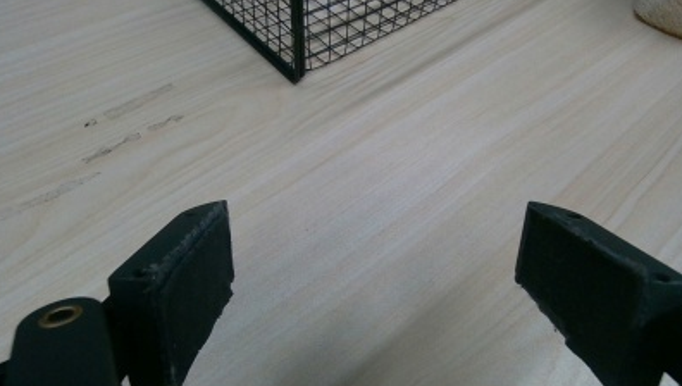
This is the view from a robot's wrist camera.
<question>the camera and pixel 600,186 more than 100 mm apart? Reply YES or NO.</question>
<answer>YES</answer>
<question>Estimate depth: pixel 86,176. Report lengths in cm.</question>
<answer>It's about 18.2 cm away.</answer>
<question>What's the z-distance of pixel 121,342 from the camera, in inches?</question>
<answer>2.6 in from the camera.</answer>
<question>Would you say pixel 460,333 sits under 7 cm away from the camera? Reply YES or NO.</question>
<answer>NO</answer>
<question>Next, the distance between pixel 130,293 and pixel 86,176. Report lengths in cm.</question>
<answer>They're about 15.0 cm apart.</answer>
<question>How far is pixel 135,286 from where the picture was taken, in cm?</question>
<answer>It's roughly 6.3 cm from the lens.</answer>
